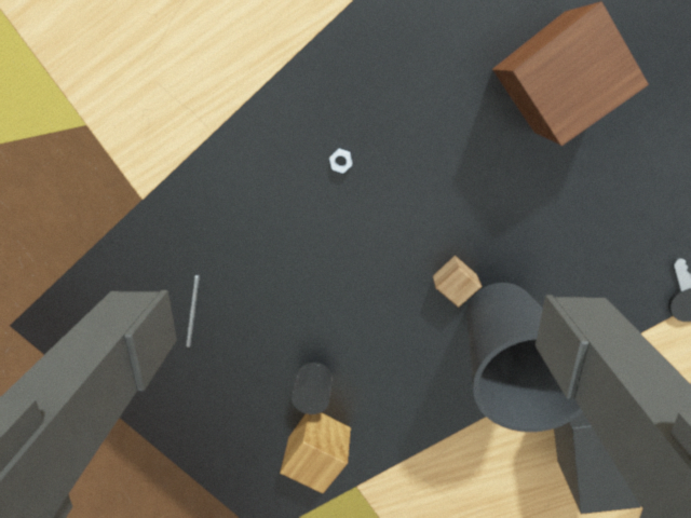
In the camera on the hand, the block at (571, 73) is how much up or down from the gripper center line (inches)? Answer in JSON. Positive means up.
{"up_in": 2.1}
In this image, is the key less than 30 inches from the tips of the fingers? Answer in JSON.
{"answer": true}
Is the driver bit on the gripper's right or left side? Answer in JSON.
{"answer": "left"}
Are my fingertips within 6 inches of the cap? Answer in JSON.
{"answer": false}
The cup — depth (inches)? Answer in JSON.
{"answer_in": 12.7}
How would you describe where the cube at (316, 451) is, relative to the fingers, on all three gripper axes (inches)? Answer in JSON. Use signs: + is right and up and forward.
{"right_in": -1.2, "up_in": -8.7, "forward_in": 6.5}
How long is a straight line from the fingertips to pixel (396, 465) (inches)? Answer in JSON.
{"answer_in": 13.5}
